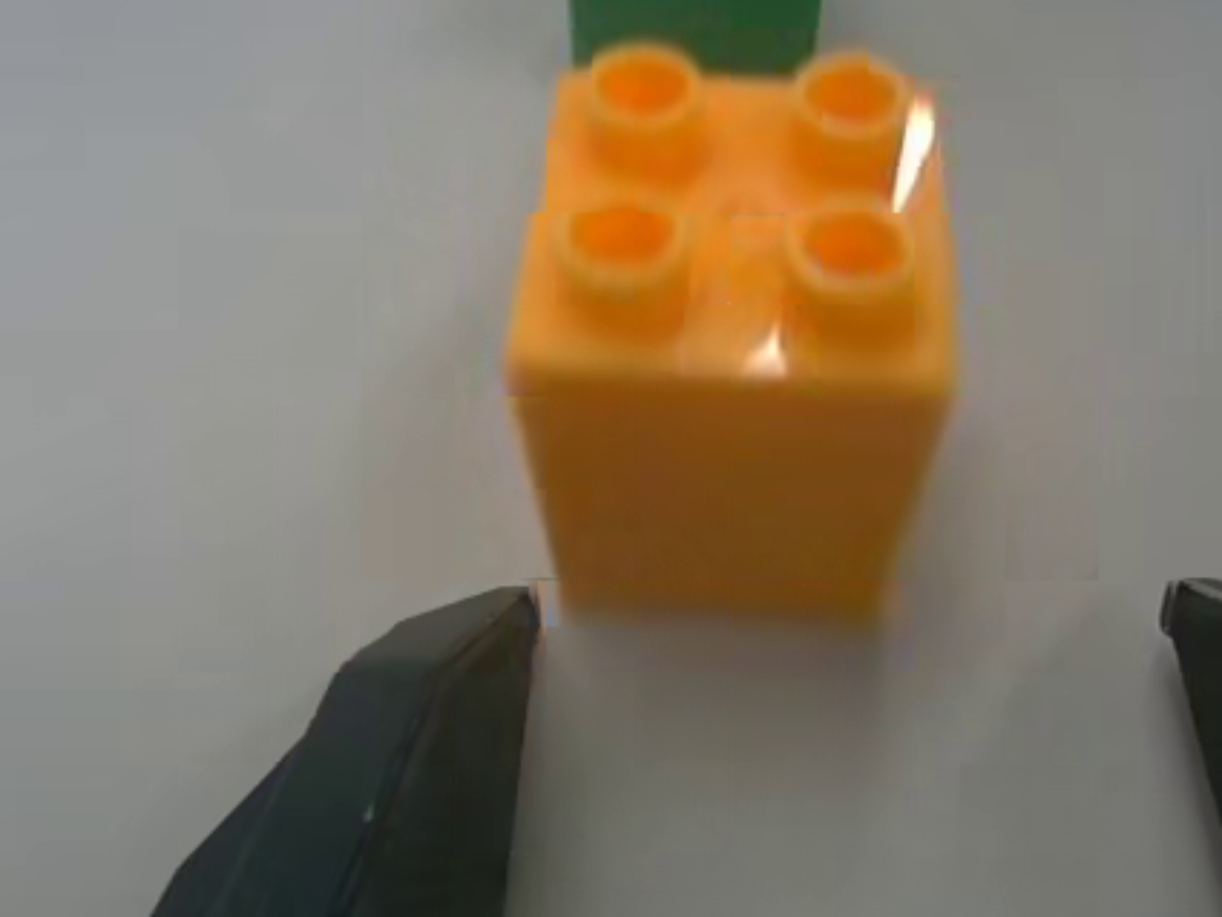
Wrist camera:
Question: The small yellow-orange studded plastic brick: how wide?
Answer: 0.030 m

